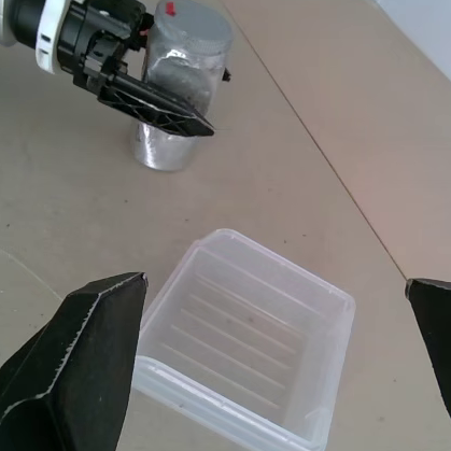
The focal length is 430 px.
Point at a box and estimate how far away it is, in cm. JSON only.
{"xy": [248, 338], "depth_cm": 28.0}
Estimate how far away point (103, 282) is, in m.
0.091
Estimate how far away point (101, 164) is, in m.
0.321
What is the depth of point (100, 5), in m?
0.258
